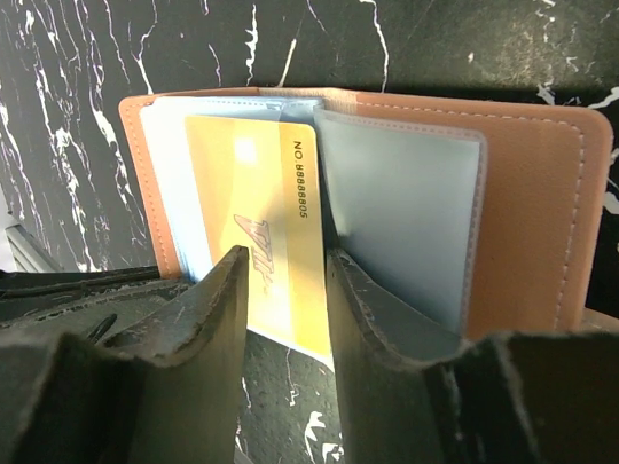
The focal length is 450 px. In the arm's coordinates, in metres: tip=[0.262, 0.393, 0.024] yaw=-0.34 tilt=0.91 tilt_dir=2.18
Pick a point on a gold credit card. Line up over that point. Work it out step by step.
Gold credit card: pixel (256, 167)
Spot straight below the gripper: (290, 259)
Offset right in the picture ~ -0.012 m
Offset up in the picture ~ 0.030 m
Picture right, in the arm's axes = (cos(yaw), sin(yaw)) = (cos(-0.34), sin(-0.34)) = (0.943, -0.333)
Picture up, in the arm's axes = (-sin(yaw), cos(yaw)) = (0.333, 0.943)
Move = offset right * picture right + offset up * picture up = -0.012 * (0.943, -0.333) + 0.030 * (0.333, 0.943) = (-0.001, 0.032) m
Target = tip + move = (0.262, 0.393) + (-0.001, 0.032) = (0.261, 0.425) m
Distance to move = sqrt((-0.001)**2 + 0.032**2) = 0.032 m
Lined up before the move (within 0.02 m)? 0.032 >= 0.02, so no
